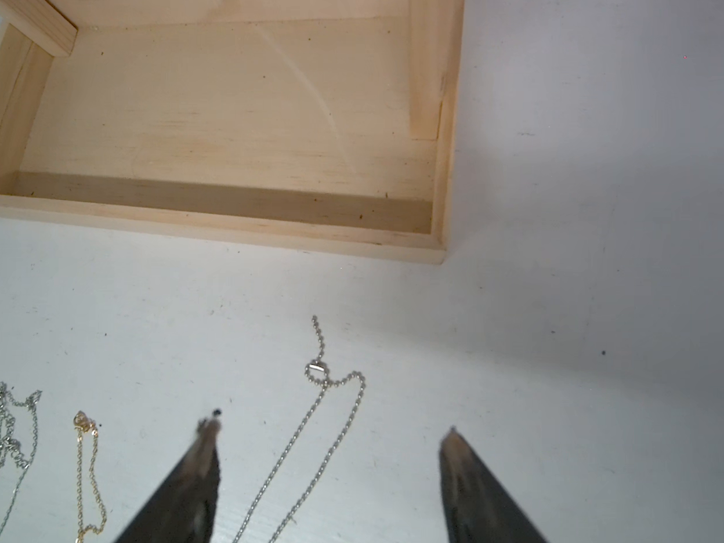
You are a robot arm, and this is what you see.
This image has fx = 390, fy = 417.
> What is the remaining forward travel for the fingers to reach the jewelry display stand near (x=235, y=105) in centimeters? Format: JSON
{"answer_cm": 19.8}
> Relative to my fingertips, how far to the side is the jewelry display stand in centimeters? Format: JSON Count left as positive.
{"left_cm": 5.9}
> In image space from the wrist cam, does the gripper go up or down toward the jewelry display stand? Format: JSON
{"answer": "up"}
